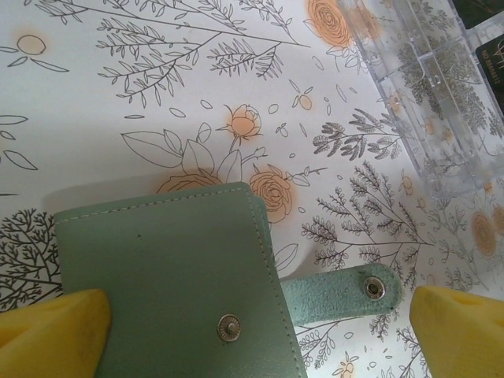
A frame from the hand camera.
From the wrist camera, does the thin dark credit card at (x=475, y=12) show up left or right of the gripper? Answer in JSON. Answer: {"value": "right"}
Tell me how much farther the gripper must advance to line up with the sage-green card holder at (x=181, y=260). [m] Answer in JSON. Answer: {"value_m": 0.015}
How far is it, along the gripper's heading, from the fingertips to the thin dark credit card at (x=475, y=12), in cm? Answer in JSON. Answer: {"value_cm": 17.3}
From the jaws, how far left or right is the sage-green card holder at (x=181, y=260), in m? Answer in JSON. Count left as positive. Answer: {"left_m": 0.027}
